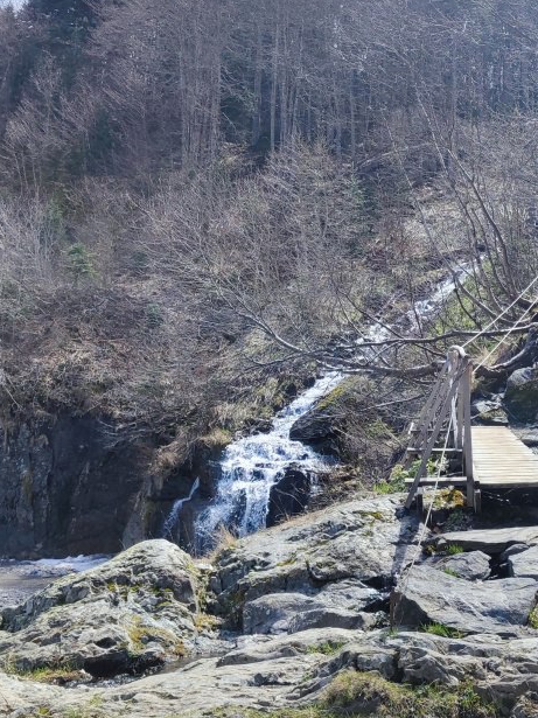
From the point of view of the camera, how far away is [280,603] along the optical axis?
777cm

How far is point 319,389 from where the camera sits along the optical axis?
19.5 metres

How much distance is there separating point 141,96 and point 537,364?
90.1ft

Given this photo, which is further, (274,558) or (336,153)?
(336,153)

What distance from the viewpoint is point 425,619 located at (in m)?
6.40

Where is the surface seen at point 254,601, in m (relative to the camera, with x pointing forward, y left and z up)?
(7.91, 0.11, -2.10)

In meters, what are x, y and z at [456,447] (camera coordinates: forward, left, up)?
(10.37, -2.22, -1.04)

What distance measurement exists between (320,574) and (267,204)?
18.3 metres

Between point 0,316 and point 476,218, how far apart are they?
42.8 ft

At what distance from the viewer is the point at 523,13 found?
20.2m

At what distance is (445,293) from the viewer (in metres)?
21.1

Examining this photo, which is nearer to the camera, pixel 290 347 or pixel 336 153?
pixel 290 347

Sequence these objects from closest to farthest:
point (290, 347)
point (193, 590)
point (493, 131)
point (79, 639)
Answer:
point (79, 639)
point (193, 590)
point (290, 347)
point (493, 131)

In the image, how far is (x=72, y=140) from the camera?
38.2 meters

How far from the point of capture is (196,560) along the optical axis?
32.0 ft

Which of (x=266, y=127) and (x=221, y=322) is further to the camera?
(x=266, y=127)

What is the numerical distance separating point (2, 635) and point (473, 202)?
14.7 metres

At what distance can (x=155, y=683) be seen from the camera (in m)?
5.70

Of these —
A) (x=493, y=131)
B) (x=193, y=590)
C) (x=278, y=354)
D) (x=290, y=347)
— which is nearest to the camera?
(x=193, y=590)

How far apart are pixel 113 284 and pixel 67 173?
497 inches

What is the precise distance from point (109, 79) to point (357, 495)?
31.6 meters

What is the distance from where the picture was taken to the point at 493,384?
49.9 ft

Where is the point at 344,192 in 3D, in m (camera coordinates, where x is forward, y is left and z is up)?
(27.16, -2.37, 5.21)
